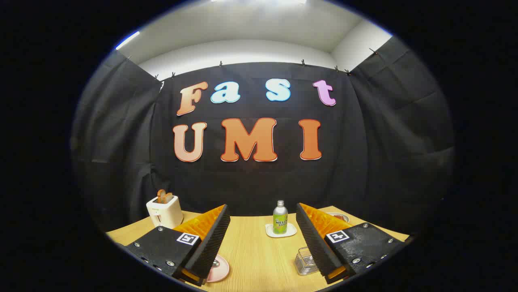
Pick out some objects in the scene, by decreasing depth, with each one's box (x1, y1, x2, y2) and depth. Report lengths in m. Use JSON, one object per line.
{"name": "purple letter", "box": [313, 80, 336, 106], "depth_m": 0.927}
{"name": "blue letter", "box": [265, 79, 291, 101], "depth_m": 0.906}
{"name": "orange letter", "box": [177, 82, 208, 116], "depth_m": 0.901}
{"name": "blue letter", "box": [210, 82, 240, 103], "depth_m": 0.894}
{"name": "orange letter", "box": [299, 119, 322, 160], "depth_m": 0.853}
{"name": "orange letter", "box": [221, 118, 277, 162], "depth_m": 0.853}
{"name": "orange letter", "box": [173, 122, 207, 162], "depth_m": 0.852}
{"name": "white plate", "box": [265, 223, 297, 238], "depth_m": 0.503}
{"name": "green bottle", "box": [273, 200, 288, 234], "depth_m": 0.469}
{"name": "white toaster", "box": [146, 195, 184, 229], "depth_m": 0.401}

